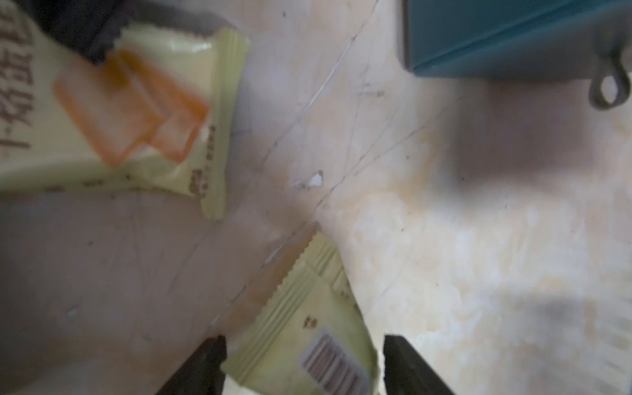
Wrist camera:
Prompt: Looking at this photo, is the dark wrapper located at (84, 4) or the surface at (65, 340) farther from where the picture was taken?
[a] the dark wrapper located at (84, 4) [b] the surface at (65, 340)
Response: [b] the surface at (65, 340)

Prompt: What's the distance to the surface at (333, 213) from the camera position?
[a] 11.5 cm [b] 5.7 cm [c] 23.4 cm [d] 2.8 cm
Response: [a] 11.5 cm

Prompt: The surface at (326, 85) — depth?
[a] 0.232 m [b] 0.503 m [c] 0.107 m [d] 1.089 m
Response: [c] 0.107 m

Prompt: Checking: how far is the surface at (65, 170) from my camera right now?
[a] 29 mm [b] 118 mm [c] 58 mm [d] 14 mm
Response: [c] 58 mm

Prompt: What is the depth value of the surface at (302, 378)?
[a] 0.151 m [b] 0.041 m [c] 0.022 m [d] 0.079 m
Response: [d] 0.079 m

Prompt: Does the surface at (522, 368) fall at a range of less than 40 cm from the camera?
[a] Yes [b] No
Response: [a] Yes

